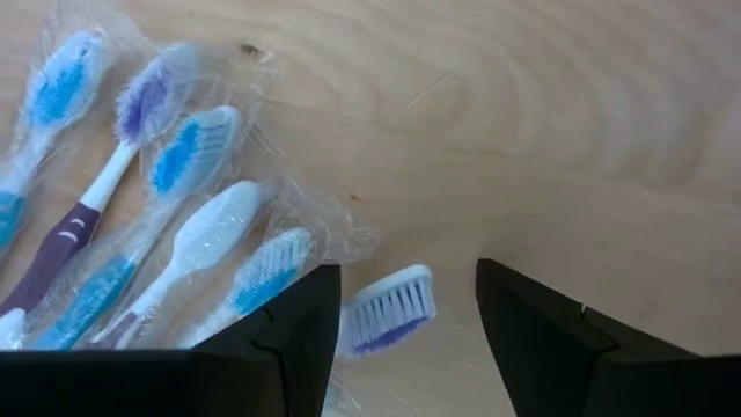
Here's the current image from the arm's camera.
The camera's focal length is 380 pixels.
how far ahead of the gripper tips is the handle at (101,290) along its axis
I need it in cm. 1.3 cm
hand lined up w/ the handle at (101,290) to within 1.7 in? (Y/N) N
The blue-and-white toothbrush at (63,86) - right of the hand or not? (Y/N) N
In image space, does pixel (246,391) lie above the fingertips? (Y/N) N
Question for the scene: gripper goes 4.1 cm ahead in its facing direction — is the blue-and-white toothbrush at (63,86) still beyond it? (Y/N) N
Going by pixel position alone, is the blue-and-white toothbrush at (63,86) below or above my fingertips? above
